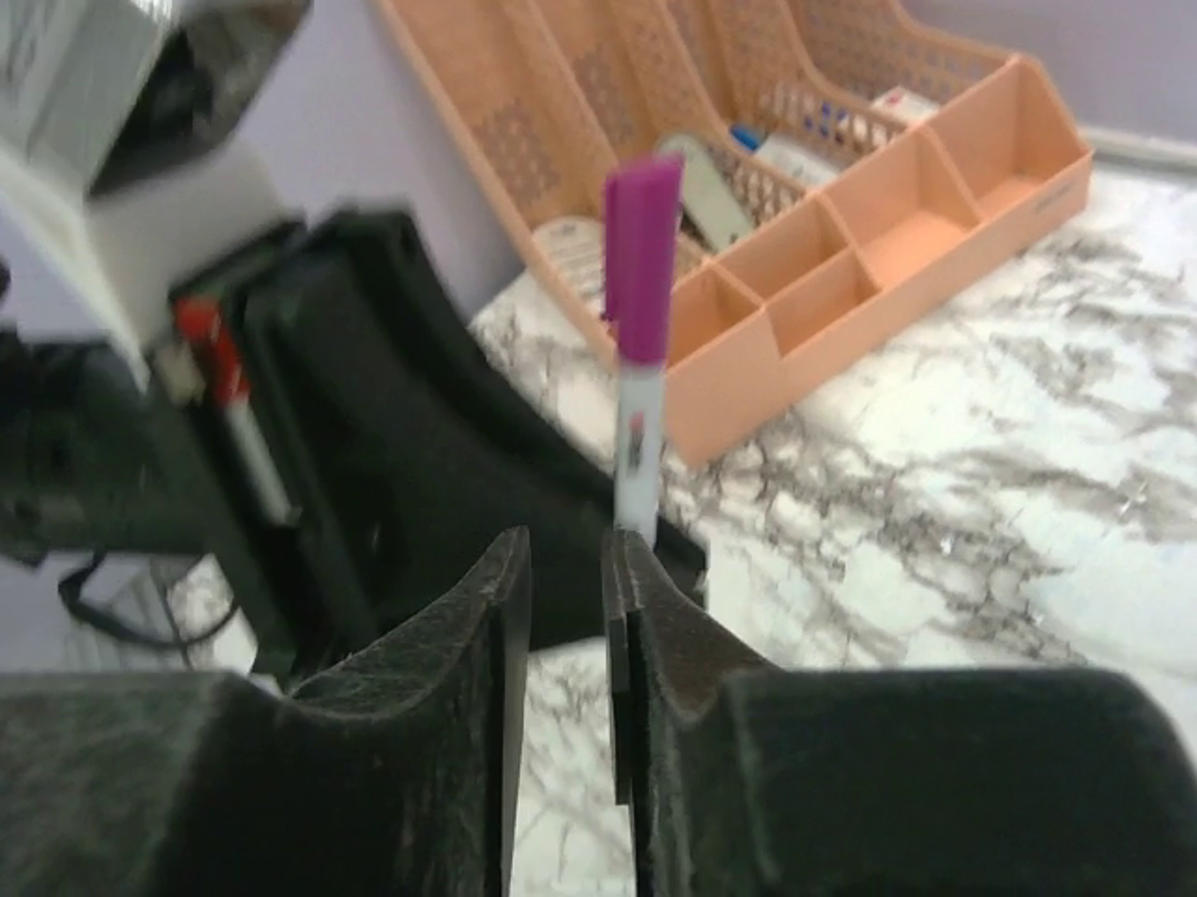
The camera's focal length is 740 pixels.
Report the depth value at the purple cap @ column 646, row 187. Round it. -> ~13 cm
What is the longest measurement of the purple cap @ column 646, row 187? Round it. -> ~4 cm
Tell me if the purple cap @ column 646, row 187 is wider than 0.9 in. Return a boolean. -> False
